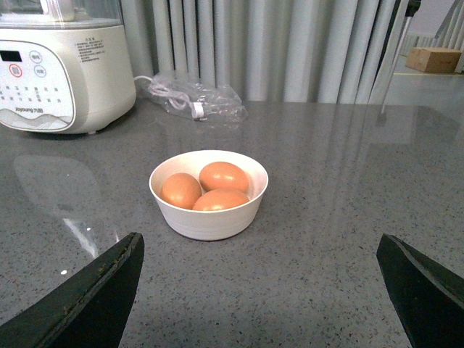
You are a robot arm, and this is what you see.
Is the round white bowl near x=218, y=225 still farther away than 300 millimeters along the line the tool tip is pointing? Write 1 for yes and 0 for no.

0

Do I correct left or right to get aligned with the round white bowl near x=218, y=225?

To line up with the round white bowl near x=218, y=225, the gripper must shift left.

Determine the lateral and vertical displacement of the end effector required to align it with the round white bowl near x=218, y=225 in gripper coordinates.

In the end effector's frame, pointing the fingers straight at the round white bowl near x=218, y=225 calls for a shift of 21 millimeters to the left and 97 millimeters down.

